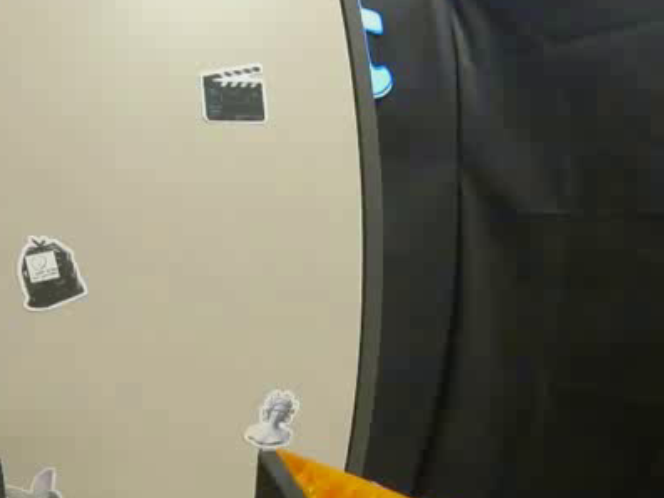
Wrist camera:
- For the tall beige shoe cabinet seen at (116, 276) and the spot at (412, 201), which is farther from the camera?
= spot at (412, 201)
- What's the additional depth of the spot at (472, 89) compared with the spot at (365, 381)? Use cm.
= 56.7
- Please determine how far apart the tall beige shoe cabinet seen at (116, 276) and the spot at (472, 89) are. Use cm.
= 83.8
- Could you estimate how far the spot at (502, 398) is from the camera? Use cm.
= 91.1
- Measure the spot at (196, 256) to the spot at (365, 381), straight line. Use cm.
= 16.4
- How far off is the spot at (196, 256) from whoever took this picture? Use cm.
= 33.3
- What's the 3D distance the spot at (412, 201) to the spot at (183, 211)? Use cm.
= 66.1
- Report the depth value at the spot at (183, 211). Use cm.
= 32.9
